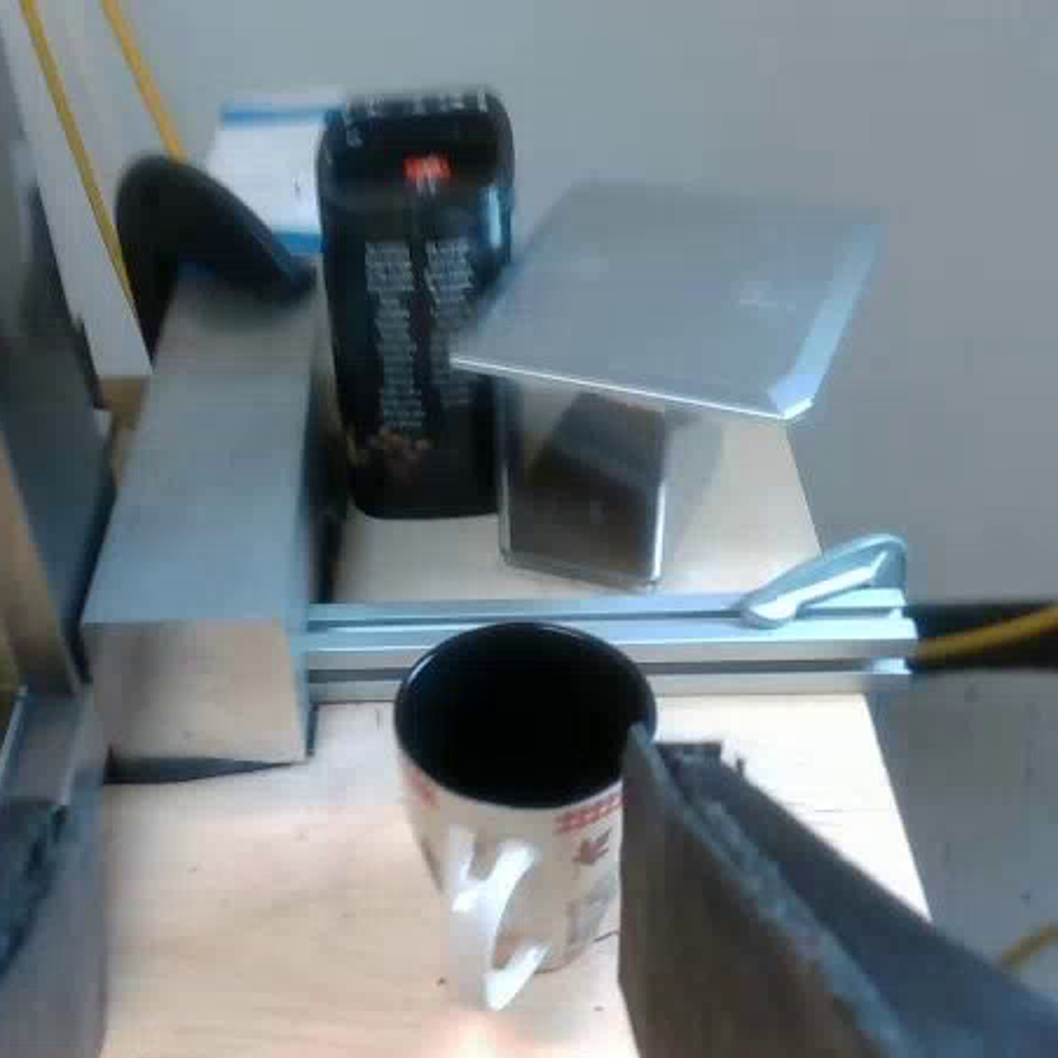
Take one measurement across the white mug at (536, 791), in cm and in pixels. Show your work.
Real size ≈ 11.6 cm
Endpoints: (506, 626), (568, 963)
Size in the image = √((568 − 506)² + (963 − 626)²) = 343 px
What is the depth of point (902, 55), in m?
1.265
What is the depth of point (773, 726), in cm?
57.1
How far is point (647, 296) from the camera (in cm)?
58.6
